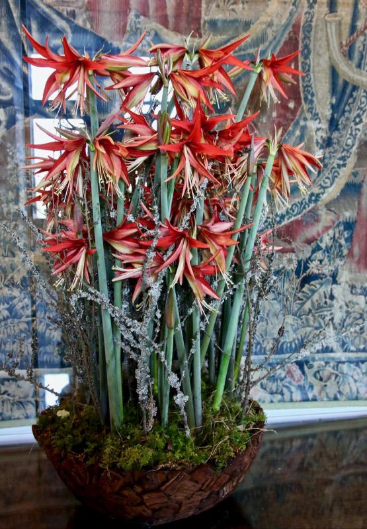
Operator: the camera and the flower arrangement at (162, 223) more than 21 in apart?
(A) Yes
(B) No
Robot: A
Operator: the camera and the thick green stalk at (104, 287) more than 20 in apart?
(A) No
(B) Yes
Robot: B
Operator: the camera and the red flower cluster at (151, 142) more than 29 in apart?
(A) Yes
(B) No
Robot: A
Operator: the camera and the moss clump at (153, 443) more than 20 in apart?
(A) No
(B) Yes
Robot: B
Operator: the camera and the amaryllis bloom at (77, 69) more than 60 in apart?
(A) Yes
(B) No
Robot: B
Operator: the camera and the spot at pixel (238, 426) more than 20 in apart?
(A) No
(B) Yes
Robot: B
